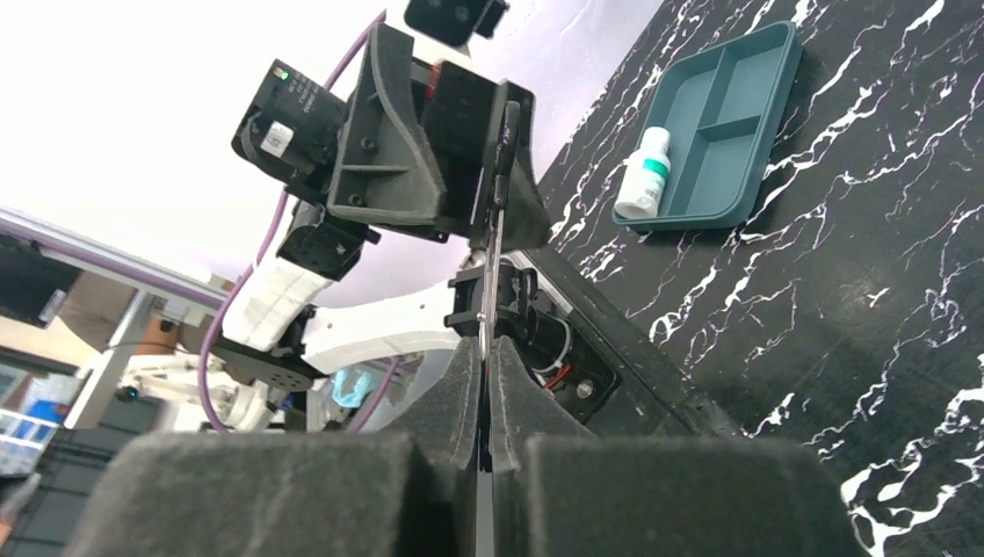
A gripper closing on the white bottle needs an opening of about 41 millimetres.
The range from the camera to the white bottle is 533 millimetres.
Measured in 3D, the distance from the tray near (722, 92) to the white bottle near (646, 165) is 116 millimetres.
